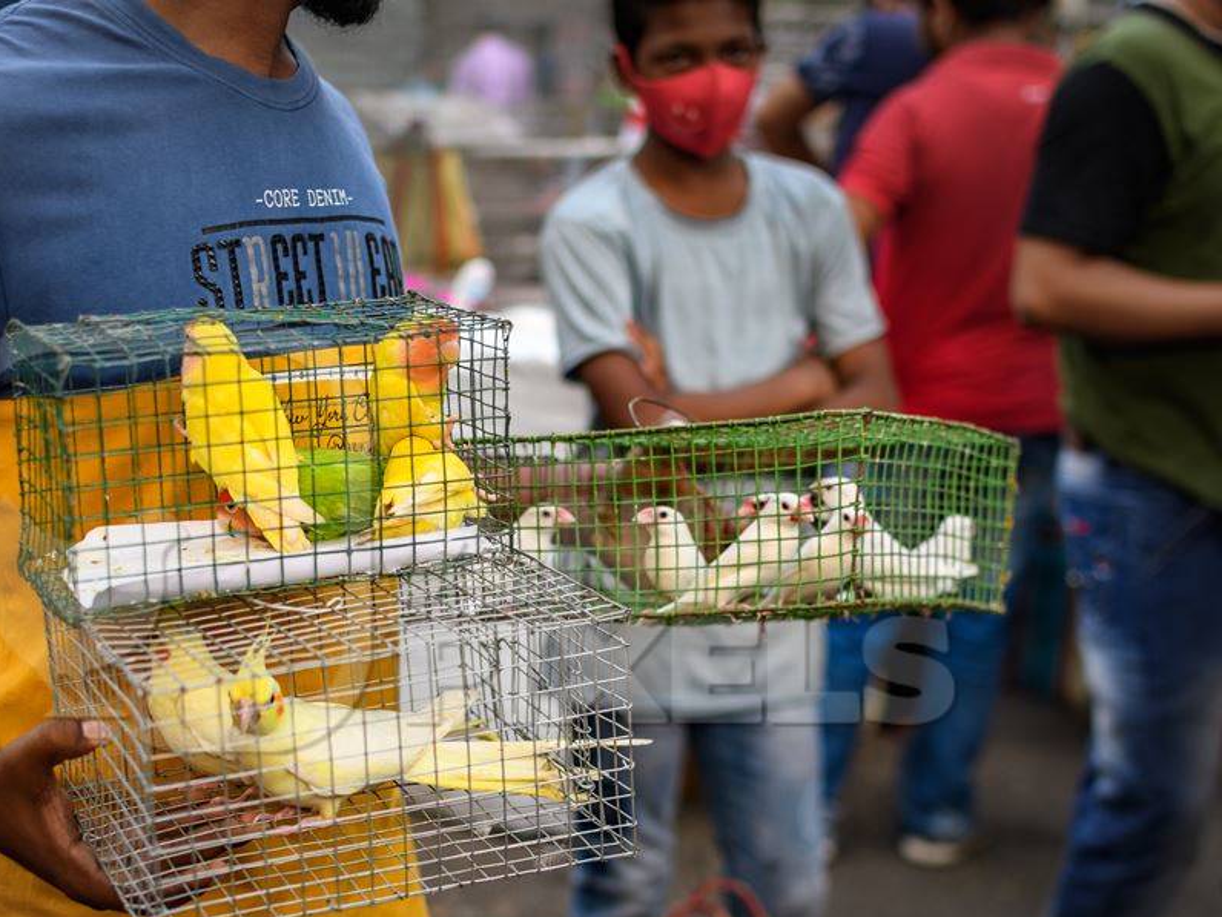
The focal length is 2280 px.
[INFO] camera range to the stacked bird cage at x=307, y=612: 1.54 m
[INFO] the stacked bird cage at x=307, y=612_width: 0.36 m
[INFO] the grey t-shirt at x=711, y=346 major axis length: 0.59 m
